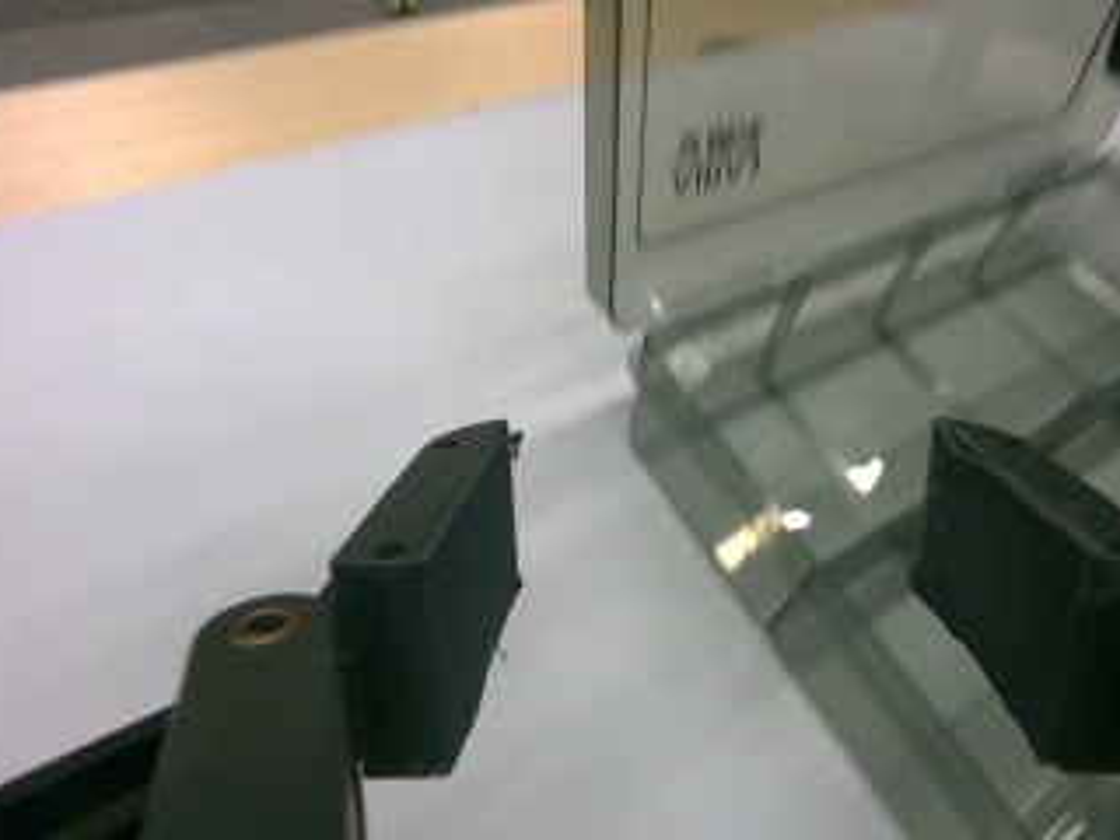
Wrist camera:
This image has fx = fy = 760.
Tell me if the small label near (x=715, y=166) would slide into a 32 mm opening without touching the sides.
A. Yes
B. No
A

